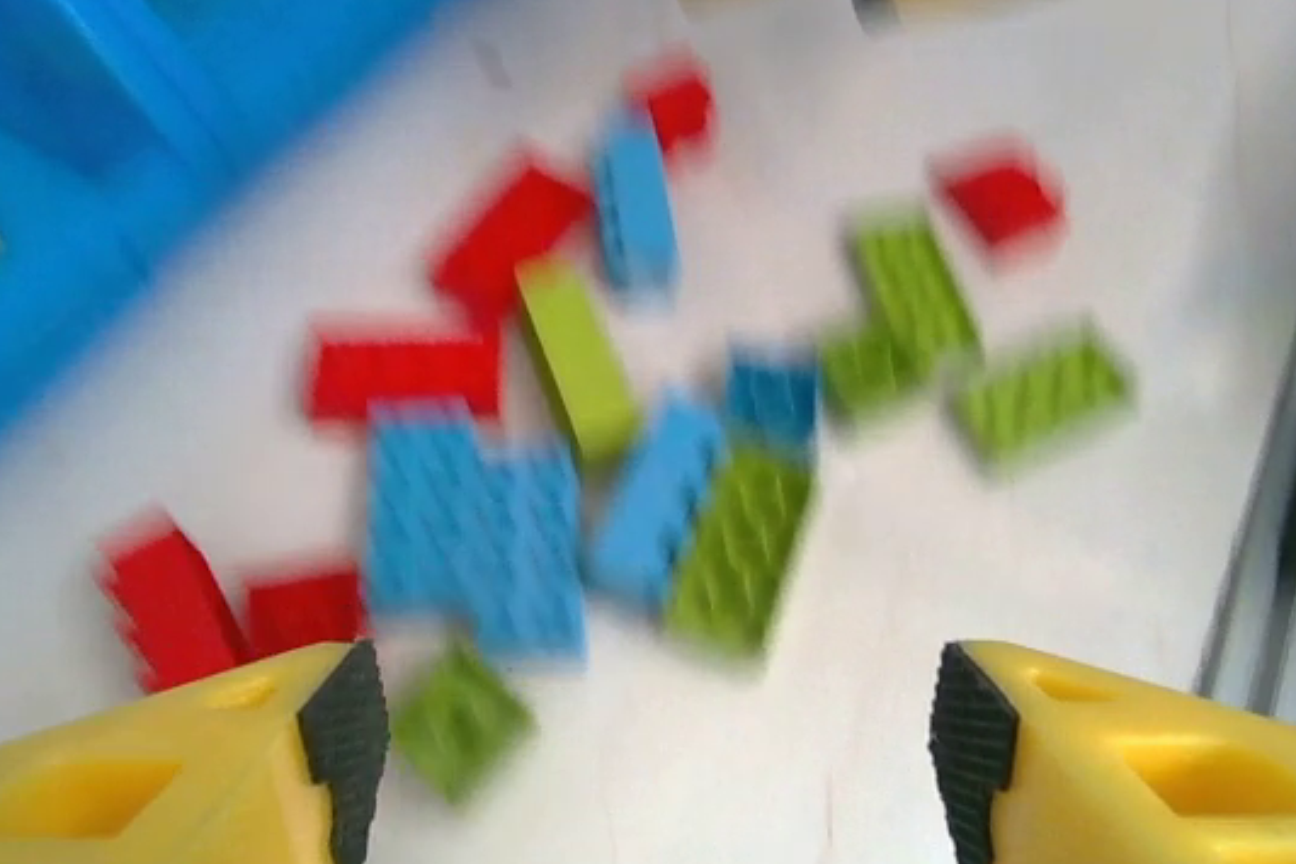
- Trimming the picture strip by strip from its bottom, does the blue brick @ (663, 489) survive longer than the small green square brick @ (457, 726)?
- Yes
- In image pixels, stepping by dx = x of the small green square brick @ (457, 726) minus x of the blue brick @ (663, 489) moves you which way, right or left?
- Left
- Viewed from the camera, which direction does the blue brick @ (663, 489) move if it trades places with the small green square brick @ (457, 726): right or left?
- Left
